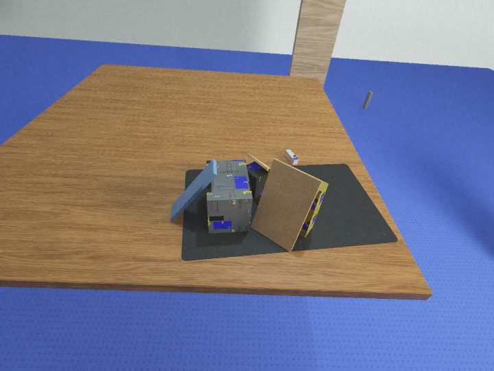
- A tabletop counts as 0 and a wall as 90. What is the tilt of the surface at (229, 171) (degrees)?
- 0 degrees.
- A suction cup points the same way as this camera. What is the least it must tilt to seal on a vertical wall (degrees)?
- 43 degrees.
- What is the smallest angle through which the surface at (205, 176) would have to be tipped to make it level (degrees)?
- 53 degrees.
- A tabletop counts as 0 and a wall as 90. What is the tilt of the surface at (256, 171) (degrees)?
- 0 degrees.
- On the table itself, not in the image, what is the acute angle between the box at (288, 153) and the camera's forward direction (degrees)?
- 25 degrees.
